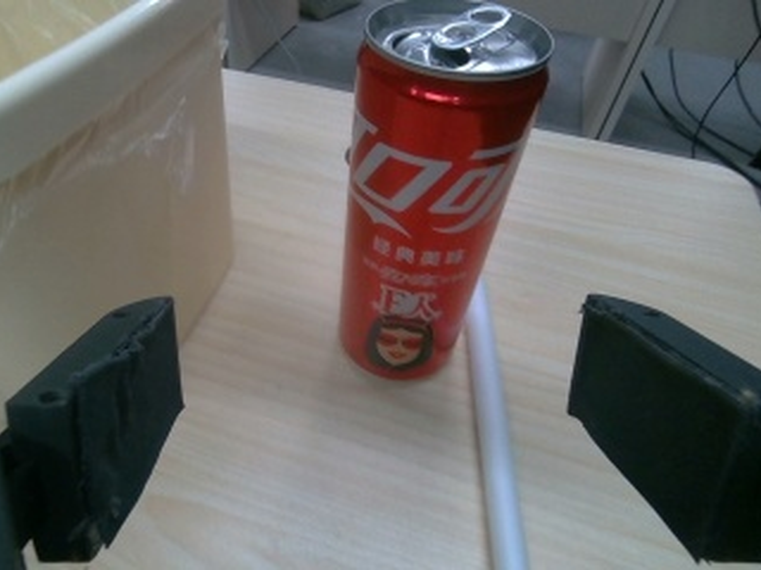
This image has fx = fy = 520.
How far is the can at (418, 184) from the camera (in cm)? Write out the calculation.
Real size ≈ 5.2 cm
Edge pixels: (351, 168), (504, 206)
Apparent size = sqrt((504 - 351)^2 + (206 - 168)^2) = 158 px
Depth = focal length * real size / apparent size = 520 * 5.2 / 158 = 17.1 cm
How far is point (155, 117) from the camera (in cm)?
16.8
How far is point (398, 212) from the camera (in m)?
0.168
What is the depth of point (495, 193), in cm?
16.4
